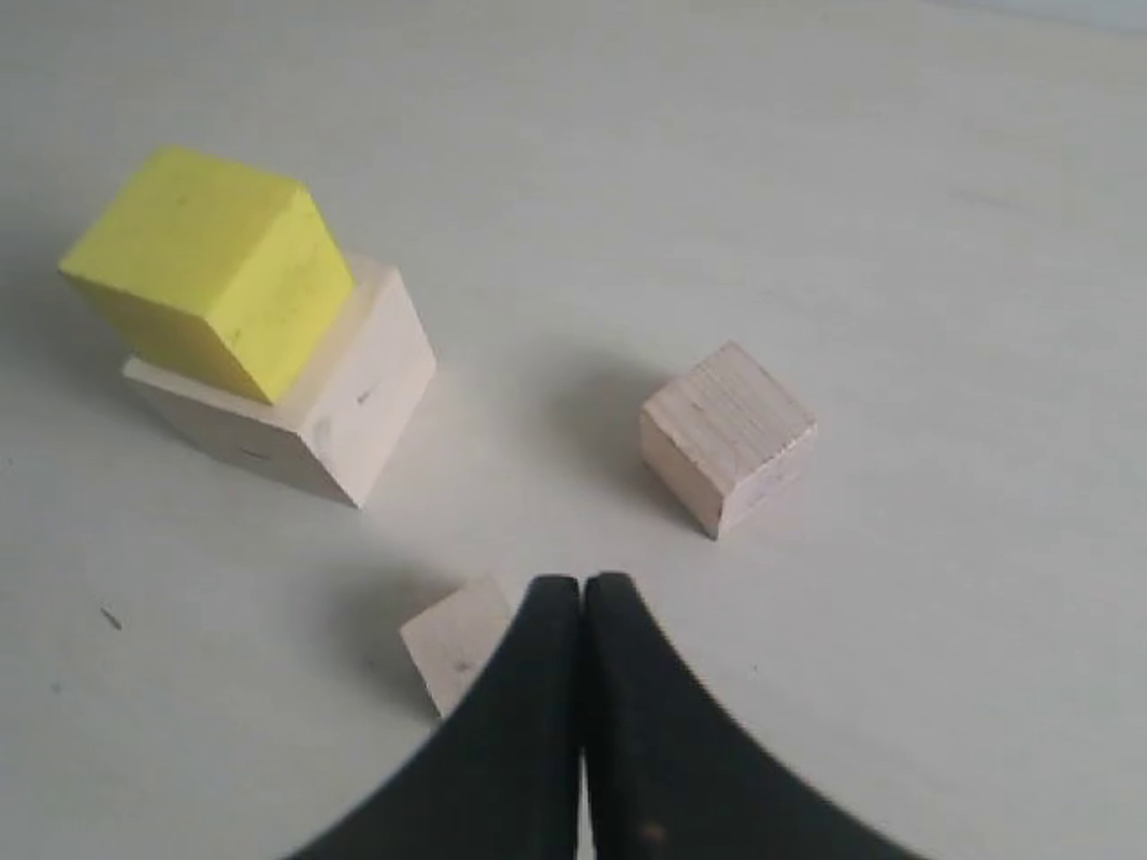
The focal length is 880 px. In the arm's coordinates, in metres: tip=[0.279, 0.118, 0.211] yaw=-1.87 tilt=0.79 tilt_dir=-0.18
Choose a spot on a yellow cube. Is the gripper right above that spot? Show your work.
Yellow cube: at (212, 264)
Going straight down, the gripper lands at: (634, 743)
Gap right in the picture ≈ -0.129 m
Gap up in the picture ≈ 0.136 m
Picture right, in the arm's axes = (cos(yaw), sin(yaw)) = (cos(-1.87), sin(-1.87)) = (-0.295, -0.956)
Picture up, in the arm's axes = (-sin(yaw), cos(yaw)) = (0.956, -0.295)
Move = gap right * picture right + gap up * picture up = -0.129 * (-0.295, -0.956) + 0.136 * (0.956, -0.295) = (0.168, 0.083) m
Goal = tip + move = (0.279, 0.118) + (0.168, 0.083) = (0.447, 0.201) m
Length of the move = sqrt(0.168^2 + 0.083^2) = 0.187 m
Lined up (within 0.02 m)? 0.187 >= 0.02, so no
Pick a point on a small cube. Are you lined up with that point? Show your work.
Small cube: at (726, 434)
Going straight down, the gripper lands at: (634, 743)
Gap right in the picture ≈ 0.038 m
Gap up in the picture ≈ 0.107 m
Picture right, in the arm's axes = (cos(yaw), sin(yaw)) = (cos(-1.87), sin(-1.87)) = (-0.295, -0.956)
Picture up, in the arm's axes = (-sin(yaw), cos(yaw)) = (0.956, -0.295)
Move = gap right * picture right + gap up * picture up = 0.038 * (-0.295, -0.956) + 0.107 * (0.956, -0.295) = (0.091, -0.068) m
Goal = tip + move = (0.279, 0.118) + (0.091, -0.068) = (0.370, 0.050) m
Length of the move = sqrt(0.091^2 + (-0.068)^2) = 0.114 m
Lined up (within 0.02 m)? 0.114 >= 0.02, so no
